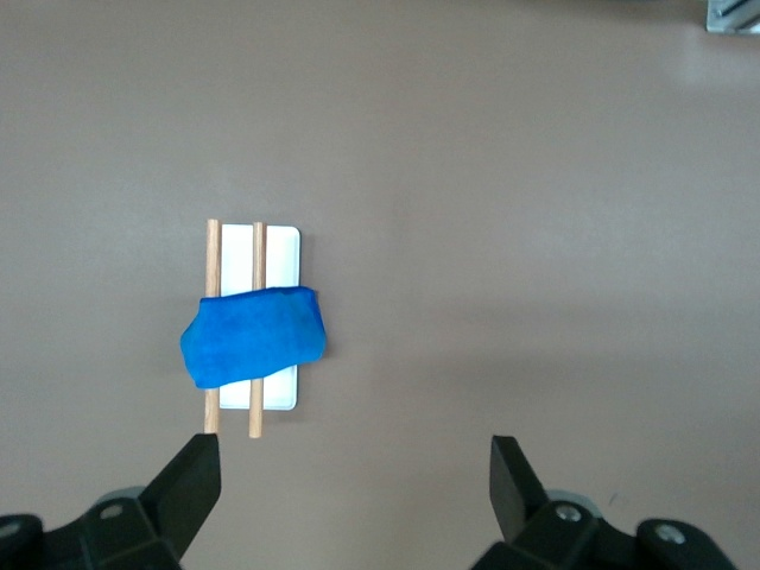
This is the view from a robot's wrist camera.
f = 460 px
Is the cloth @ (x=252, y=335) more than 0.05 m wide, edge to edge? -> yes
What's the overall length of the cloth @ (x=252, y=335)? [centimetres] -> roughly 16.0 cm
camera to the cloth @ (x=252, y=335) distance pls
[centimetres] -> roughly 49.1 cm
